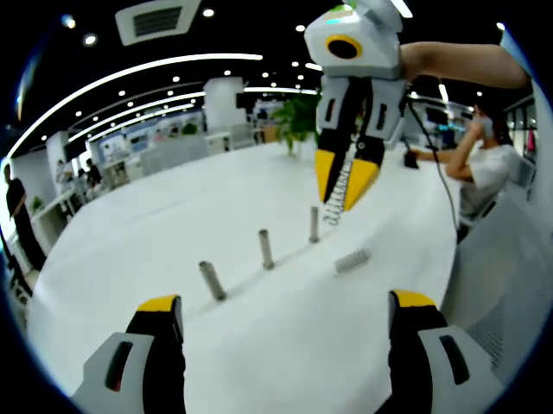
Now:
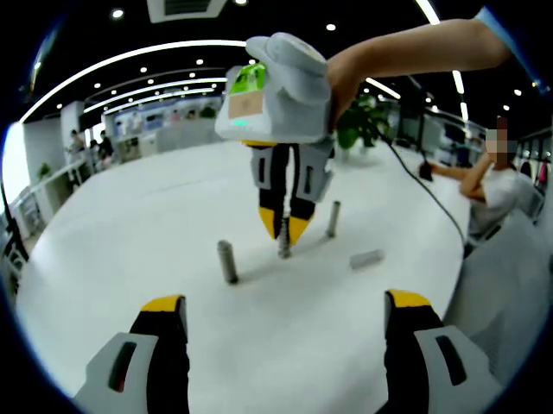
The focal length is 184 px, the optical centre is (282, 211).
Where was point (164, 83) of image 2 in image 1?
[144, 104]
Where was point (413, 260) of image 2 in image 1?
[402, 255]
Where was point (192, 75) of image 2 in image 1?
[170, 93]
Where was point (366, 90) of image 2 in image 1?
hidden
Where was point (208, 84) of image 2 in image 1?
[187, 100]
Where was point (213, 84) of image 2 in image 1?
[192, 99]
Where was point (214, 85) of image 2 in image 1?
[193, 101]
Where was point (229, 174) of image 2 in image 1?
[212, 191]
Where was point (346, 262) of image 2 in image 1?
[331, 266]
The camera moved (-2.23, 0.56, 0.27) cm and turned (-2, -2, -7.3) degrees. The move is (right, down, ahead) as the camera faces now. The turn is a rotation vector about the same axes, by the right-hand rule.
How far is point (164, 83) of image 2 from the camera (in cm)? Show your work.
Same point in image 1: (144, 104)
Lens distortion: too large to triangulate
Depth by eye ≈ 375.3 cm
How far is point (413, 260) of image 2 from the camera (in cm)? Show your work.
Same point in image 1: (402, 255)
Lens distortion: too large to triangulate
Depth by eye ≈ 22.4 cm
